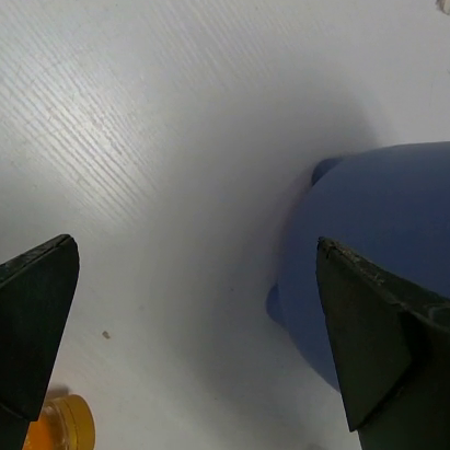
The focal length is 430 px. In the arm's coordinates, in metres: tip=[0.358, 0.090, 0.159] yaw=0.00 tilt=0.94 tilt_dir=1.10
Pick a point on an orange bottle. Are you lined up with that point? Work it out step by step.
Orange bottle: at (61, 431)
Going straight down, the gripper lands at: (83, 209)
Offset right in the picture ≈ -0.024 m
Offset up in the picture ≈ -0.126 m
Picture right, in the arm's axes = (cos(yaw), sin(yaw)) = (cos(0.00), sin(0.00)) = (1.000, 0.000)
Picture up, in the arm's axes = (-sin(yaw), cos(yaw)) = (0.000, 1.000)
Move = offset right * picture right + offset up * picture up = -0.024 * (1.000, 0.000) + (-0.126) * (0.000, 1.000) = (-0.024, -0.126) m
New position = tip + move = (0.358, 0.090) + (-0.024, -0.126) = (0.334, -0.036) m
Length of the move = sqrt((-0.024)^2 + (-0.126)^2) = 0.128 m
Lined up (within 0.02 m)? 0.128 >= 0.02, so no
